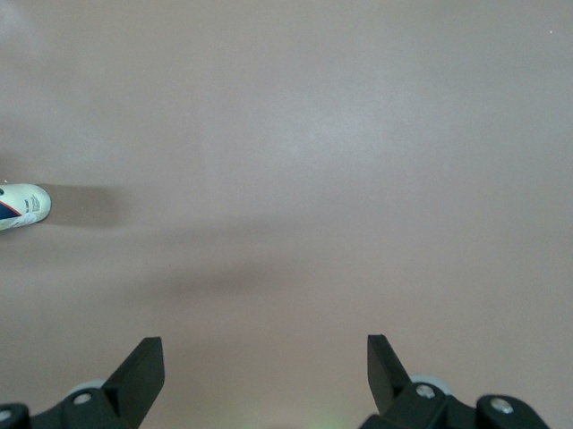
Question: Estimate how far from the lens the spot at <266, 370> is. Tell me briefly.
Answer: The spot at <266, 370> appears at a camera distance of 0.700 metres.

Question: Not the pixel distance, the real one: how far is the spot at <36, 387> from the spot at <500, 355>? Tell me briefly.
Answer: The distance of the spot at <36, 387> from the spot at <500, 355> is about 0.948 metres.

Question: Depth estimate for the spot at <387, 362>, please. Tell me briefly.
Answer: From where the picture was taken, the spot at <387, 362> is about 0.124 metres away.

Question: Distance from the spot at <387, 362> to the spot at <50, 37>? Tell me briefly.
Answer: Straight-line distance, the spot at <50, 37> to the spot at <387, 362>: 0.766 metres.

